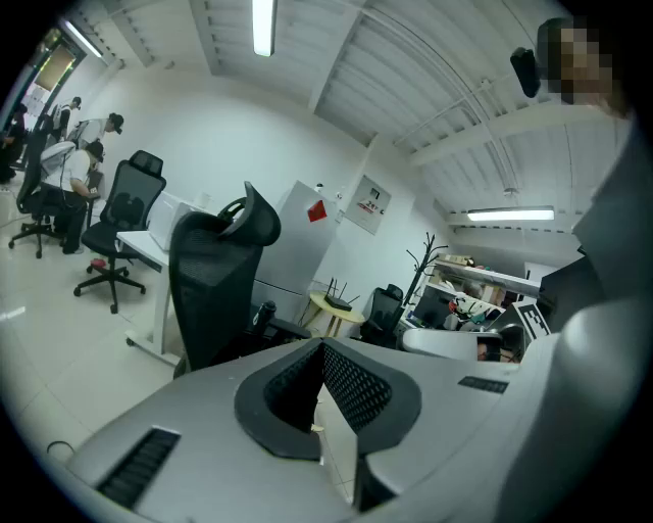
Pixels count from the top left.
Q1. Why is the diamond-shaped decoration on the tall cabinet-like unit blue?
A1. It isn't blue; the diamond-shaped decoration is red.

Q2. Checking: how far is the coat rack at (x=423, y=267) from my camera right now?
A2. 135 centimeters

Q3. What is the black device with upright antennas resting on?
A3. It is resting on a small, light yellow round-topped table or stool.

Q4. 120 centimeters: is point (x=267, y=181) farther than that from the camera? Write 1 for yes and 0 for no.
A4. 1

Q5. I'm trying to tell which is farther from the camera, point (x=294, y=214) or point (x=373, y=271).
A5. point (x=373, y=271)

Q6. How long would a straight line from the coat rack at (x=423, y=267) to point (x=330, y=303) be?
A6. 98 centimeters

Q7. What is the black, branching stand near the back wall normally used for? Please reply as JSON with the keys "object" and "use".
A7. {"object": "coat rack", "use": "hanging coats, hats and bags"}

